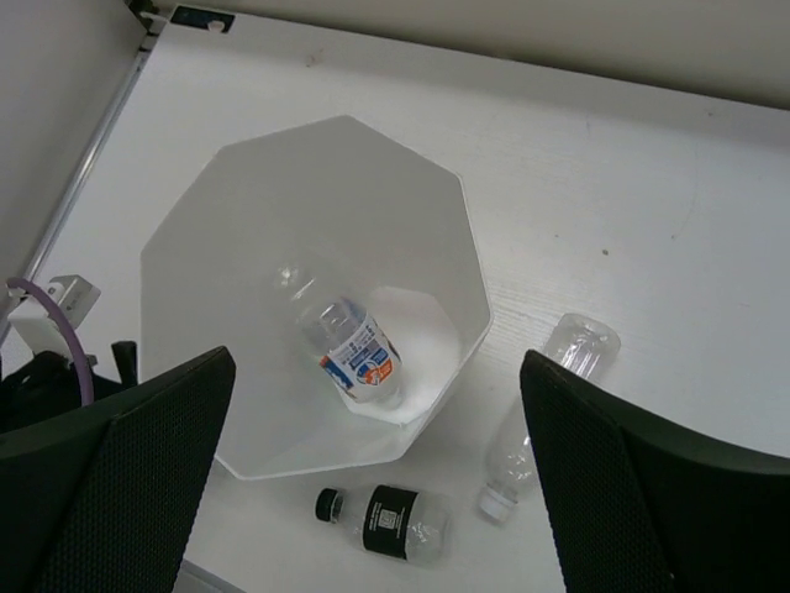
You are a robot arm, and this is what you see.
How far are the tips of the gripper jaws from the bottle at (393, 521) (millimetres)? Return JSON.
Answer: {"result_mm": 354}
